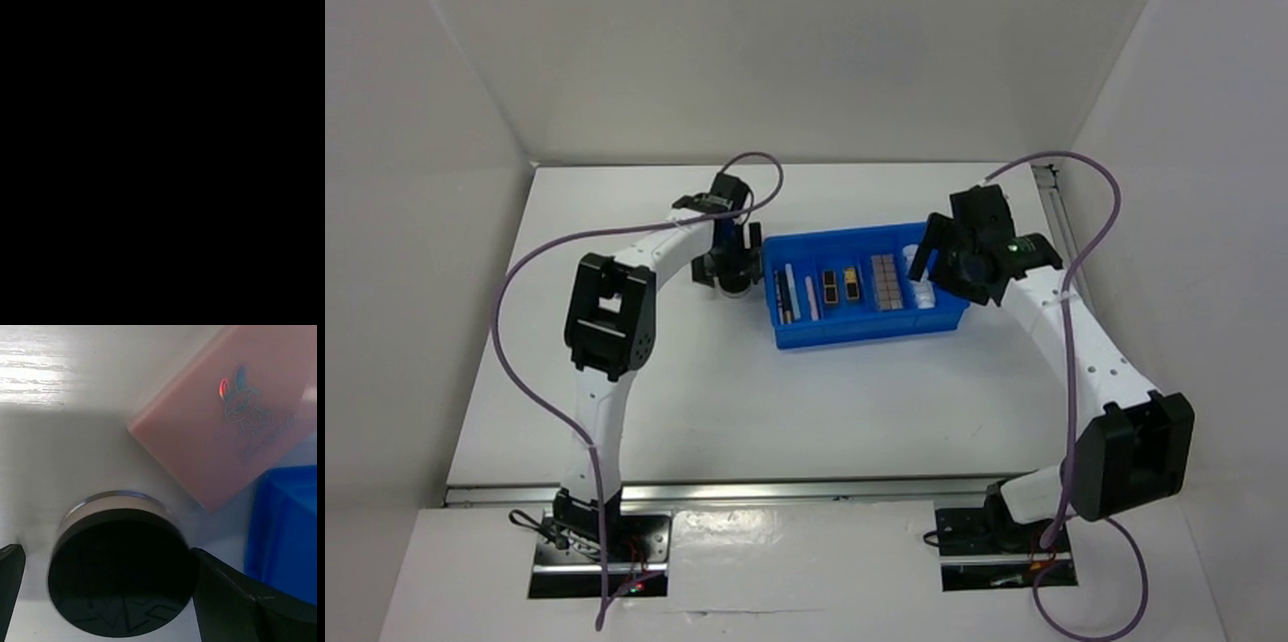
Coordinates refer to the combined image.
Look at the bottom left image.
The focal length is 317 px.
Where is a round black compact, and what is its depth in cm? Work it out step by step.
Location: (121, 579)
Edge pixels: (78, 505), (155, 630)
Size in the image = √((155 - 78)² + (630 - 505)²) = 147 px
Physical size ≈ 6.7 cm
Depth = focal length · physical size / size in the image = 317 · 6.7 / 147 = 14.4 cm
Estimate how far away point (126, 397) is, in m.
0.12
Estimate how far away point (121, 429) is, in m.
0.13
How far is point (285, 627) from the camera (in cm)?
6.5
